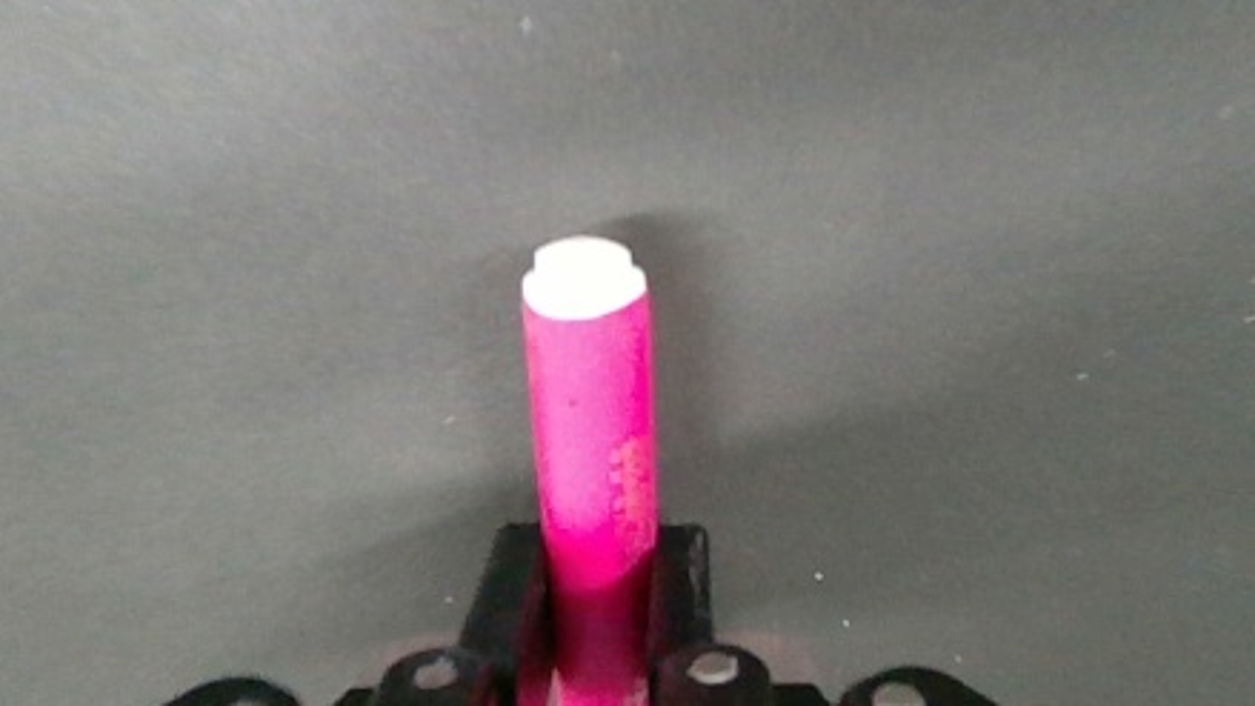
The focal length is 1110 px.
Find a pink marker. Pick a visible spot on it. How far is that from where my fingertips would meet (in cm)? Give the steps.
Where the fingertips would meet: at (605, 639), depth ≈ 16.4 cm
Pink marker: at (587, 292), depth ≈ 13.2 cm
Forward = object depth − fingertip depth = 13.2 − 16.4 = -3.2 cm
Right of the fingertips ≈ 0.0 cm
Down from the fingertips ≈ -5.4 cm
Total distance = √(forward² + right² + down²) = √((-3.2)² + 0.0² + (-5.4)²) = 6.3 cm
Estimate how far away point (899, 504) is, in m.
0.165
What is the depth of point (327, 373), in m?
0.157
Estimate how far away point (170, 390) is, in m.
0.157
